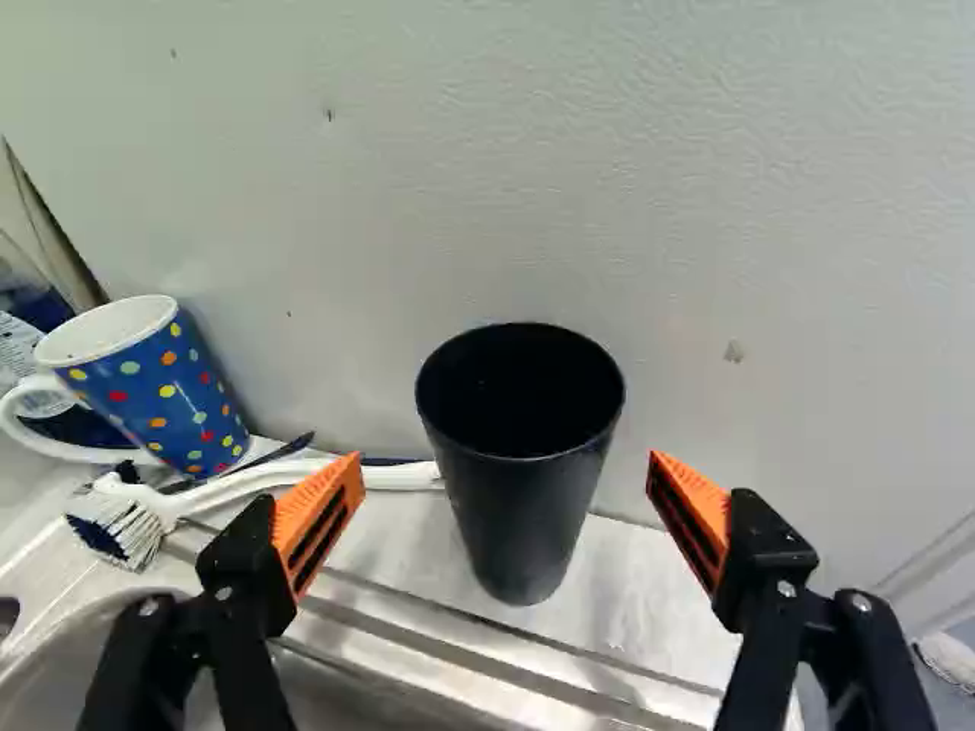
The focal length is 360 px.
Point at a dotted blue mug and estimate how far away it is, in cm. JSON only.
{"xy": [130, 358], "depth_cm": 23.6}
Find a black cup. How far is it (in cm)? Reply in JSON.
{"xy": [520, 399], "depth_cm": 20.1}
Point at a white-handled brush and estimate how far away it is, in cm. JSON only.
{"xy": [119, 518], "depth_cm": 24.2}
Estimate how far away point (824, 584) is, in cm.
25.9
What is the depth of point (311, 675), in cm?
22.4
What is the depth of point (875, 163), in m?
0.12
